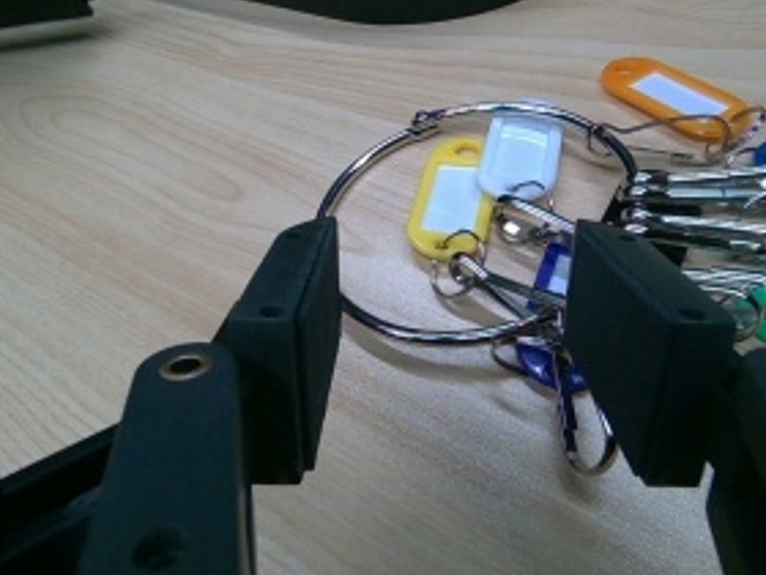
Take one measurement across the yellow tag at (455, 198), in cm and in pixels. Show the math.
Actual size: about 2.0 cm
Opposite edges: (417, 198), (488, 198)
Size in pixels = 488 - 417 = 71 px
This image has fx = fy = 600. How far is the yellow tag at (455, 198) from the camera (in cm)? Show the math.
Distance from the camera = focal length * actual size / size in pixels = 600 * 2.0 / 71 = 16.9 cm
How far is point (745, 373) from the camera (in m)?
0.07
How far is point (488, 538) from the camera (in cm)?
11.5
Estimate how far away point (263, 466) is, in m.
0.08
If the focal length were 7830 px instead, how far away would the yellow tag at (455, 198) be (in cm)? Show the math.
Distance from the camera = focal length * actual size / size in pixels = 7830 * 2.0 / 71 = 220.6 cm
